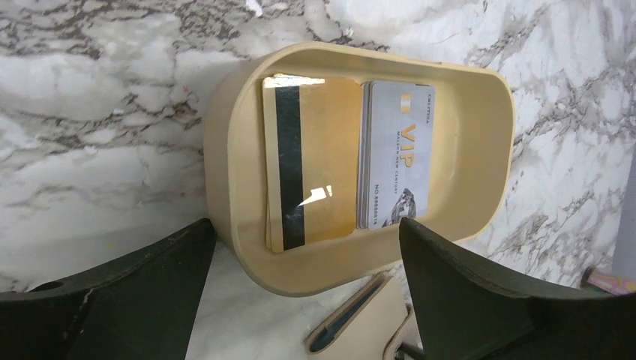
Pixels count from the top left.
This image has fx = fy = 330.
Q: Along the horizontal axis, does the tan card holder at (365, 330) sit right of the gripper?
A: yep
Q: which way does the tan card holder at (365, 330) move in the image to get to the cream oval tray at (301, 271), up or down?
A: up
